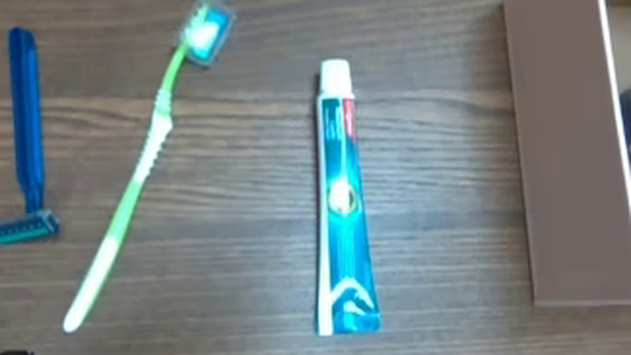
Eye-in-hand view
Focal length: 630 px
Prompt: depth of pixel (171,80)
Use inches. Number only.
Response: 13.5

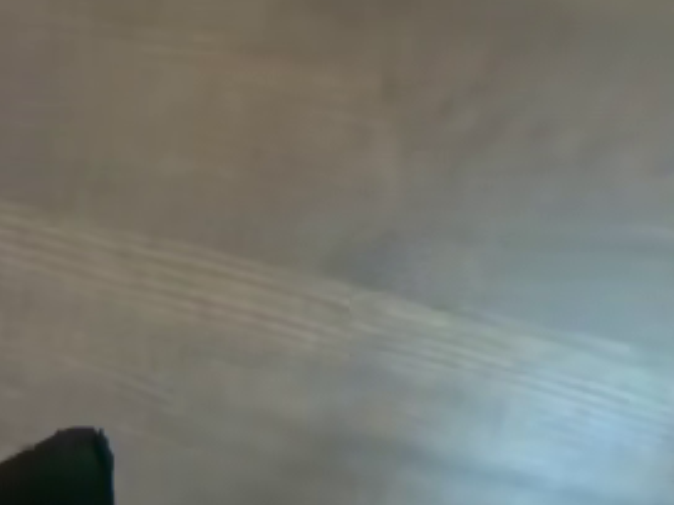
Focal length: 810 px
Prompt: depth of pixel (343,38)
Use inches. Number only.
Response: 18.6

